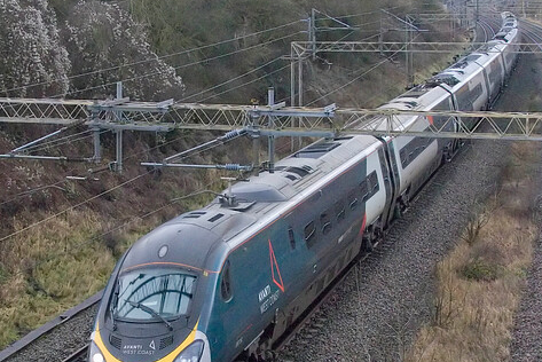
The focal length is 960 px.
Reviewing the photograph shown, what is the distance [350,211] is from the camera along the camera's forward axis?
66.8 feet

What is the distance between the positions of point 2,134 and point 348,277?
1245 centimetres

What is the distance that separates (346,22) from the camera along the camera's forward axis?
54.1m

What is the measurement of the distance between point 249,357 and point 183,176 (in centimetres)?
1735

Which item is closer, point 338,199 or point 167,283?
point 167,283

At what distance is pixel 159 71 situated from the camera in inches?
1305

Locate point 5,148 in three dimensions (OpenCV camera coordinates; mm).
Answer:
(-7731, -951, 27919)

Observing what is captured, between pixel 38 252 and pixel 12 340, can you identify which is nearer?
pixel 12 340

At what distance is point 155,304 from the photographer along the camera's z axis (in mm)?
13411

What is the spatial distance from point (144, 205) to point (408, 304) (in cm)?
1148

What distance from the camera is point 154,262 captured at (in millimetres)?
13759

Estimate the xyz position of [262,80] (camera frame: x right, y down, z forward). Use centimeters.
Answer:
(-35, -434, 4216)

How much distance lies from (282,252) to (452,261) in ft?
25.0

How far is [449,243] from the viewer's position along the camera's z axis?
24.5 metres

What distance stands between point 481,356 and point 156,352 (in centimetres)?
696

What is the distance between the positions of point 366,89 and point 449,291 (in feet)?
105

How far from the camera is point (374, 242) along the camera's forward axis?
76.8ft

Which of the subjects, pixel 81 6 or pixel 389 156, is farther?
pixel 81 6

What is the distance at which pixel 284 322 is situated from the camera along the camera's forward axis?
54.5 ft

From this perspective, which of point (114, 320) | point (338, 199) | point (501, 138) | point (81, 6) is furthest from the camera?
point (81, 6)

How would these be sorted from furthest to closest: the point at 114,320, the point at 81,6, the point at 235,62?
the point at 235,62 → the point at 81,6 → the point at 114,320

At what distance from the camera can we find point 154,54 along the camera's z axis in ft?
112

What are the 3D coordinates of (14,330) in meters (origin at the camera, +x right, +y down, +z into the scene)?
(-5.25, 3.05, 19.46)
